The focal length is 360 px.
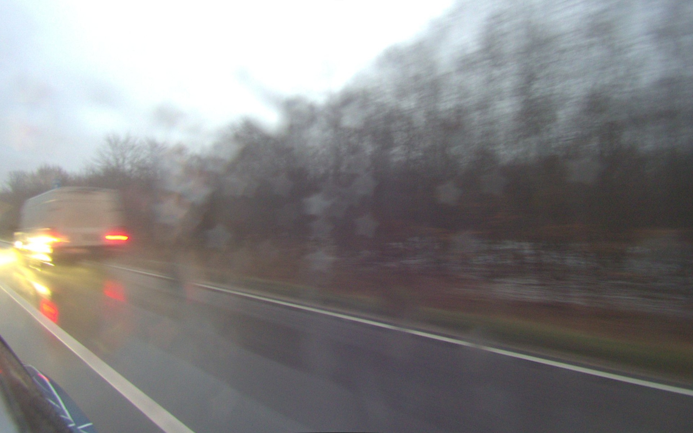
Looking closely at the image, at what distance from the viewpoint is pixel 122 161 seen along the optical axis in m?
40.6

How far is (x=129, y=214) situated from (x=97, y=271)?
69.8 inches

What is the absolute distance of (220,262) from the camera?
1966cm

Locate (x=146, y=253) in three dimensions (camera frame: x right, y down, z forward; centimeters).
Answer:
(-581, 110, 1075)

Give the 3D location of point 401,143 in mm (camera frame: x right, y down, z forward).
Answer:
(2463, -2865, 14813)

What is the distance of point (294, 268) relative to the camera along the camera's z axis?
617 inches

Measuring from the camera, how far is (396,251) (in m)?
13.5

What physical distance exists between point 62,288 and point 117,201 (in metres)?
2.64

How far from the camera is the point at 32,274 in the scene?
1122 cm

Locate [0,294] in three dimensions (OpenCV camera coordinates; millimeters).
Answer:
(-7467, 1697, 7902)

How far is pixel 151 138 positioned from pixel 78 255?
33.9m

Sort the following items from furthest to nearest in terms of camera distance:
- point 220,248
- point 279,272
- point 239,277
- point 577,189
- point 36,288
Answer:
point 220,248, point 239,277, point 279,272, point 577,189, point 36,288

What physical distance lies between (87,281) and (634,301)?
58.1 ft

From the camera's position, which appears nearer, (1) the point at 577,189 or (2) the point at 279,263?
(1) the point at 577,189

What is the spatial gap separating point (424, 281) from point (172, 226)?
24.3 m

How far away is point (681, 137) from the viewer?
345 inches

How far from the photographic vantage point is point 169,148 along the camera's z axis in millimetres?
39038

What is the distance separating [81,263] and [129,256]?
1154 mm

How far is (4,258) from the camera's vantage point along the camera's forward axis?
17.5 m

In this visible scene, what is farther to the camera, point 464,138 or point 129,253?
point 464,138

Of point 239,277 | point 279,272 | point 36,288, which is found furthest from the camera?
point 239,277

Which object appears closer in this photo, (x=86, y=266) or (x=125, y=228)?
(x=86, y=266)

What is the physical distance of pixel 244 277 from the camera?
685 inches
